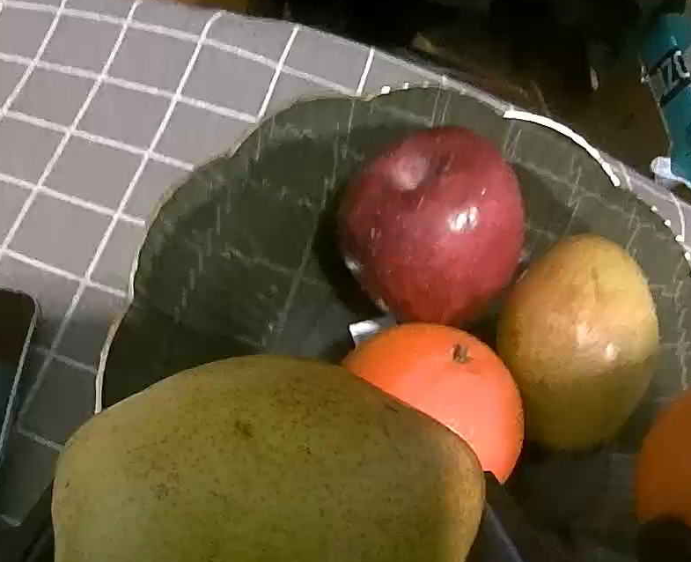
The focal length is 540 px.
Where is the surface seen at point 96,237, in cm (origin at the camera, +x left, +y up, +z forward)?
(10.1, 1.9, 20.4)

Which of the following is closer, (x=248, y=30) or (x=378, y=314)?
(x=378, y=314)

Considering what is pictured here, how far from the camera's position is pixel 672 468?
0.12m

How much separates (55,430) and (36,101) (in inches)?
6.14

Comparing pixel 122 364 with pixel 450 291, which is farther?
pixel 450 291

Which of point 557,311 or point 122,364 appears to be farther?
point 557,311

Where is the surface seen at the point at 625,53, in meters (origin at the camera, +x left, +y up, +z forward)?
(-0.328, 0.264, 0.524)

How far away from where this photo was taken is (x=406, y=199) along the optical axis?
6.99 inches

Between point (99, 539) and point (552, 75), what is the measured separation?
2.612 ft

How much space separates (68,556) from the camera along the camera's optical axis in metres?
0.06

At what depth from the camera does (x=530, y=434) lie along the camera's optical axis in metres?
0.19

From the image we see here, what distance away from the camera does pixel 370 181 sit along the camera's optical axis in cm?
19.0

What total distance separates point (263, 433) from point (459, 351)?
0.10m

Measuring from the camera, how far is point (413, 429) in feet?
0.28

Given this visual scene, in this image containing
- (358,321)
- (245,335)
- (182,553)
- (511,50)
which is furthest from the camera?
(511,50)

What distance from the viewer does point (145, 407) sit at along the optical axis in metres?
0.08

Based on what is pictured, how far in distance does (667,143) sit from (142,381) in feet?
1.67

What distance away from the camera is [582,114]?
608 millimetres

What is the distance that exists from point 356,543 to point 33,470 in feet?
0.48

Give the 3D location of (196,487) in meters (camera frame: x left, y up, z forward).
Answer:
(0.019, -0.027, 0.066)

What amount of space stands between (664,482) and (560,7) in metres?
0.54

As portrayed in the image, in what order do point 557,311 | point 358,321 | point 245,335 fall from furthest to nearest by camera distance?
point 358,321
point 245,335
point 557,311

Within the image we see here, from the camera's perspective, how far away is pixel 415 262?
17.4cm
